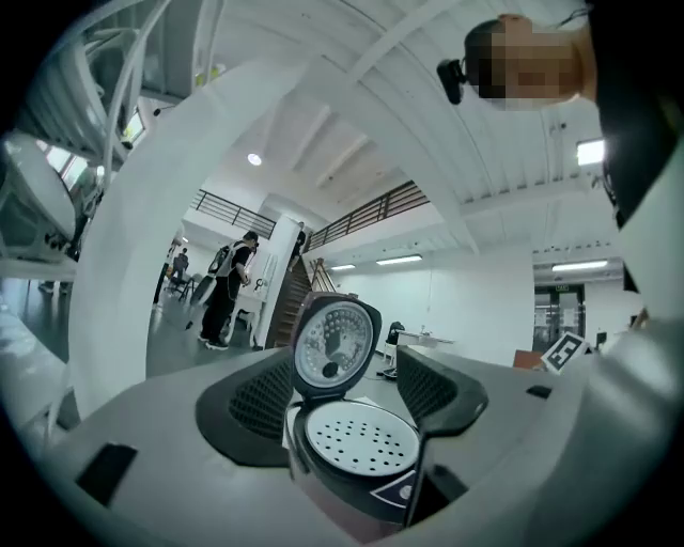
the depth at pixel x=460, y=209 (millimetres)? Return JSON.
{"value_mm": 1853}
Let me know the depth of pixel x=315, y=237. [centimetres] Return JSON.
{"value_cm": 664.0}
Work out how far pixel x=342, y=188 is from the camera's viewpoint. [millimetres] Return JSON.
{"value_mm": 7038}
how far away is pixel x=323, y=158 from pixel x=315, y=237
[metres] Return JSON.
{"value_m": 3.332}
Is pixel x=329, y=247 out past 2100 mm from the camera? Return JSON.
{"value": true}
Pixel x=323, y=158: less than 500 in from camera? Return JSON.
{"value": true}
